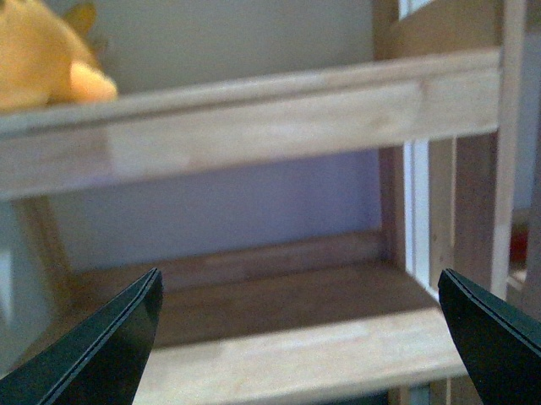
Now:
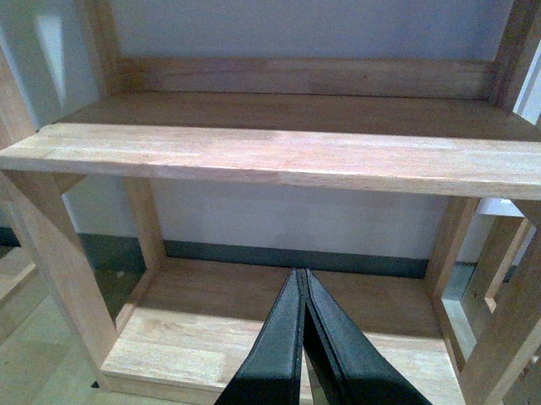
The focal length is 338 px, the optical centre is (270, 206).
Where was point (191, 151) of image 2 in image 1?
[150, 391]
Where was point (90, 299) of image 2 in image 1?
out of view
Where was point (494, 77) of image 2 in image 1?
[385, 242]
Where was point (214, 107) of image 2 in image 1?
[163, 316]
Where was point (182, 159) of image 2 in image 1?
out of view
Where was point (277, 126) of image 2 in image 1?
[223, 335]
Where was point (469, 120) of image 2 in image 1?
[376, 290]
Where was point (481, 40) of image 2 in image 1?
[368, 215]
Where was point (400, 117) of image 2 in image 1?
[322, 298]
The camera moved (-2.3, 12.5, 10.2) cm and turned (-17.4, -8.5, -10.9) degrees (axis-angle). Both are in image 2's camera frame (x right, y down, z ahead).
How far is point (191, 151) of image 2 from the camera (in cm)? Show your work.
Same point in image 1: (150, 391)
Lens distortion: small
With the camera's turn undone = (150, 391) rotated by (17.4, 8.5, 10.9) degrees = (194, 252)
Parallax in y = 252 - 151 = 101 px
Pixels from centre = 252 - 206 = 46 px
Depth = (focal length * move down - pixels from centre * move ahead) / parallax = (338 * 12.5 - 46 * 10.2) / 101 = (4225 - 469.2) / 101 = 3755.8 / 101 = 37.2 cm
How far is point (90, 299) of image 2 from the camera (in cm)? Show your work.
Same point in image 1: out of view, so can't triangulate
Depth by eye ~ 54.9 cm
